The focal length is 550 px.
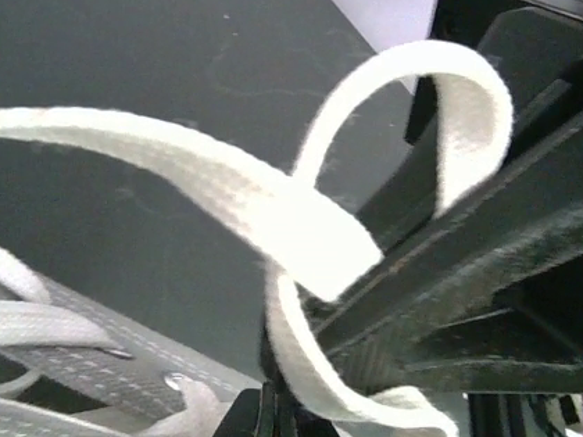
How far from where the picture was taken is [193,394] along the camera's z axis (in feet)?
0.41

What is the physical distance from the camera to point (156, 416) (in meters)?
0.12

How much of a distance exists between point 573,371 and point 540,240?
0.04 metres

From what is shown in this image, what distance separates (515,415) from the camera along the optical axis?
37.7 centimetres

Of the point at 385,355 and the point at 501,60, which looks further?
the point at 501,60

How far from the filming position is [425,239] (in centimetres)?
7.9

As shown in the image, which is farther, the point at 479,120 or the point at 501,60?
the point at 501,60

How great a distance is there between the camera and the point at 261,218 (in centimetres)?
6.9

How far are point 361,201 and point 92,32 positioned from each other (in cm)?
21.0

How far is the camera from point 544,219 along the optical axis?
77 mm

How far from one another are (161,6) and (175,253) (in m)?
0.16

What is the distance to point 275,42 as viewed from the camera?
1.324 feet

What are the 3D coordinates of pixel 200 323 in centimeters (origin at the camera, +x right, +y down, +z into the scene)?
(-3.6, 4.2, 21.6)

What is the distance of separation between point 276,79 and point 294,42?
7.2 cm

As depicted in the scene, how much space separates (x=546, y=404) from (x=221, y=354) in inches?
11.97

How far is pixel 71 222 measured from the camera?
19.2 centimetres

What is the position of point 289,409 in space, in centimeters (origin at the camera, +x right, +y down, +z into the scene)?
(0.0, 2.9, 8.1)

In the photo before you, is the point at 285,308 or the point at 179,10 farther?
the point at 179,10

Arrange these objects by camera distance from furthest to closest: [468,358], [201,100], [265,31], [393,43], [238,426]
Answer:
[393,43] > [265,31] > [201,100] > [468,358] > [238,426]

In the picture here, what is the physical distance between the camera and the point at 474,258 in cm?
7.5

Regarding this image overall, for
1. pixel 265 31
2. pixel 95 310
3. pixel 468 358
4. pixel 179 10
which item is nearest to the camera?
pixel 468 358

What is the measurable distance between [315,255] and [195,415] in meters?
0.07

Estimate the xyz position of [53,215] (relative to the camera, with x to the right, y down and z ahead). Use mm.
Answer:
(-83, -1, 188)
